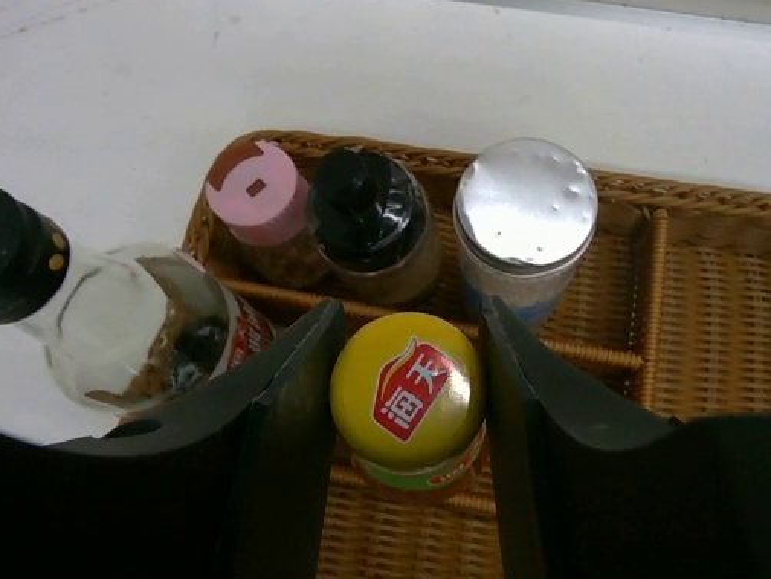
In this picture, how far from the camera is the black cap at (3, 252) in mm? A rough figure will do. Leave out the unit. 142
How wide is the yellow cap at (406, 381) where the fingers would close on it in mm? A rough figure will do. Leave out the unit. 29
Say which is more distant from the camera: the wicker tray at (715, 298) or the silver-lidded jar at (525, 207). wicker tray
